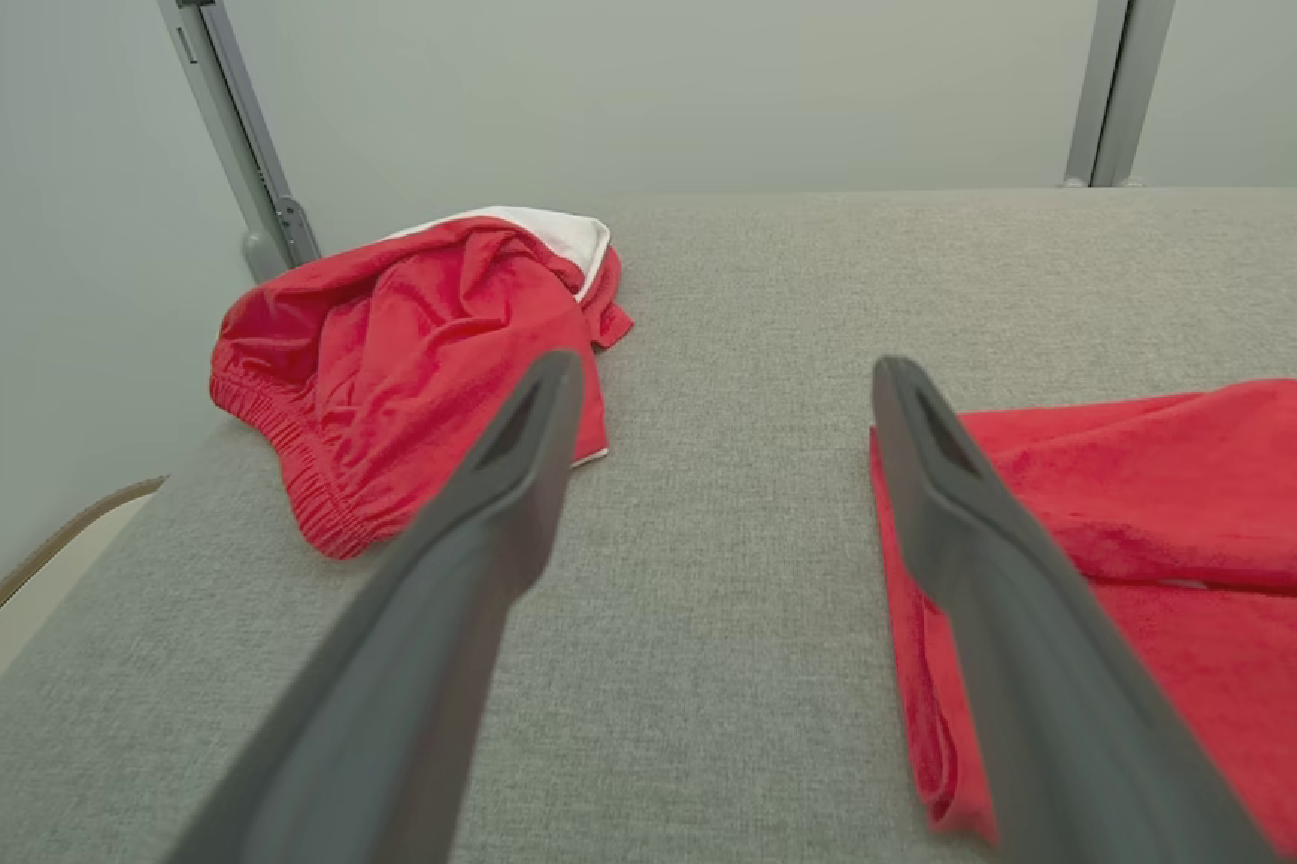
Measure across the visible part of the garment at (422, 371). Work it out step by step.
Actual size ≈ 17.3 cm
Edges: (265, 435), (615, 294)
Apparent size = √((615 - 265)² + (435 - 294)²) = 377 px
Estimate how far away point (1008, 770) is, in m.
0.07
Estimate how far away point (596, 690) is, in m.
0.22
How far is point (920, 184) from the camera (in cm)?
86.7
